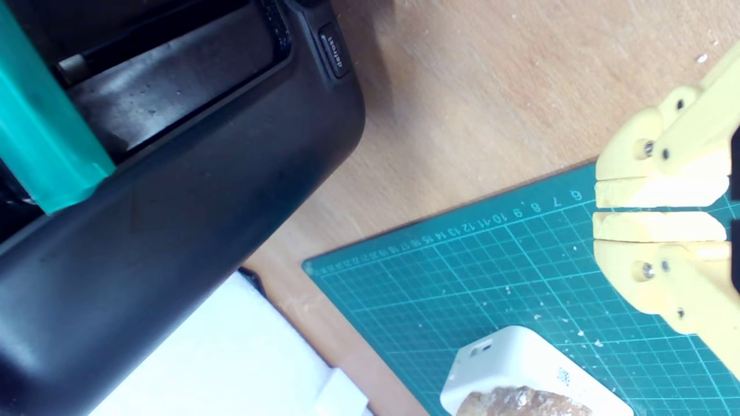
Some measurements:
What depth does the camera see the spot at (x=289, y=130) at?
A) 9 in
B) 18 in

A

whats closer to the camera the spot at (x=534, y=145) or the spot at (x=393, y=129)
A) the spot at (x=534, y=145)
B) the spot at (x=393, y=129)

A

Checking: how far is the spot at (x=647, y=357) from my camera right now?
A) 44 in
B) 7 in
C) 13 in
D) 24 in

C

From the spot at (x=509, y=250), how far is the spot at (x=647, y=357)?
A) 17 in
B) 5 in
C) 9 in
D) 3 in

B

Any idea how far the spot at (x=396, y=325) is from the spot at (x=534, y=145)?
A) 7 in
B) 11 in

B

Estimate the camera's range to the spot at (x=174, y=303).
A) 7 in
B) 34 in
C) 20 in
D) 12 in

A

